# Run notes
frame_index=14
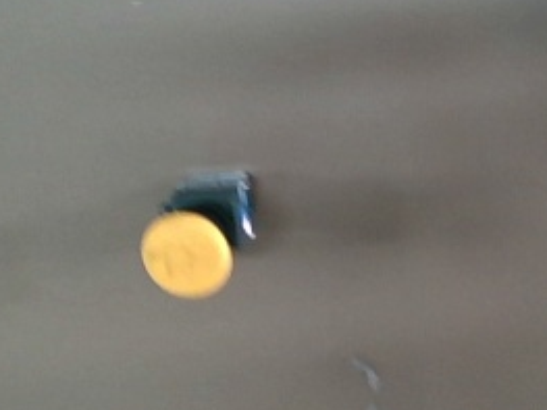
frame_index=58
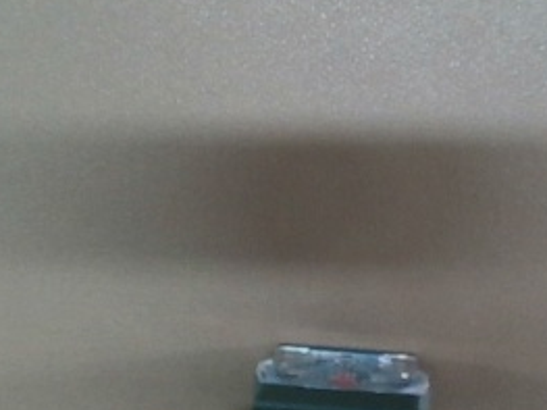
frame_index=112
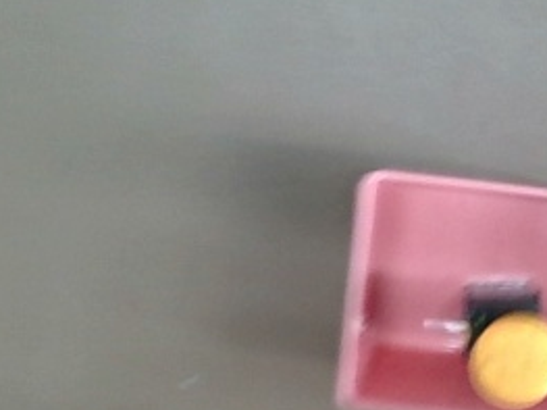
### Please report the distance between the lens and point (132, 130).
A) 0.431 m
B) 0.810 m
A

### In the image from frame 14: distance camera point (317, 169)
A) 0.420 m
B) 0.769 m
A

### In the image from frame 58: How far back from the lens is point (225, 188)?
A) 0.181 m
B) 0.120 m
A

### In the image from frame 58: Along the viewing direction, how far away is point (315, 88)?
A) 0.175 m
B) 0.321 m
A

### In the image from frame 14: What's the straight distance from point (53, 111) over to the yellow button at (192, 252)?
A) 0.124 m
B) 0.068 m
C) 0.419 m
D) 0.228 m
A

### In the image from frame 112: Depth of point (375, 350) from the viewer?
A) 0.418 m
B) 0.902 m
A

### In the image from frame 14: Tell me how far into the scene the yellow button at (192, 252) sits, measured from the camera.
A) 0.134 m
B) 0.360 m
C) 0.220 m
B

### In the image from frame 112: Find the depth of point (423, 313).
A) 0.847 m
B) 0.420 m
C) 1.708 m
B

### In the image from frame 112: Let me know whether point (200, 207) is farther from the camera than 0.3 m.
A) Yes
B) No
A

